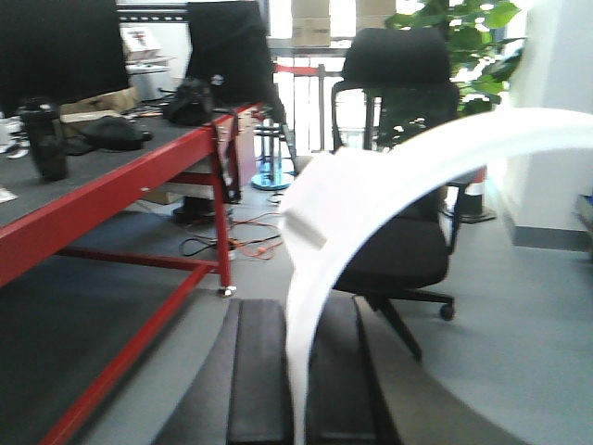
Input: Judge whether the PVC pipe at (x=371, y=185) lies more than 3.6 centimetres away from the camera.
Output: yes
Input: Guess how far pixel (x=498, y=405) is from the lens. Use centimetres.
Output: It's about 143.3 centimetres away.
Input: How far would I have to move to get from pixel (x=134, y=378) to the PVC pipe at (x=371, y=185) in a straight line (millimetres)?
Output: Straight line: 1687 millimetres.
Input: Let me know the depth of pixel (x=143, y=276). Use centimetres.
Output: Around 215.3 centimetres.
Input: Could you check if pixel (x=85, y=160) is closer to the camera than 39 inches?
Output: no
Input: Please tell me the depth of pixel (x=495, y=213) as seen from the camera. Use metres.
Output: Roughly 2.638 metres from the viewpoint.
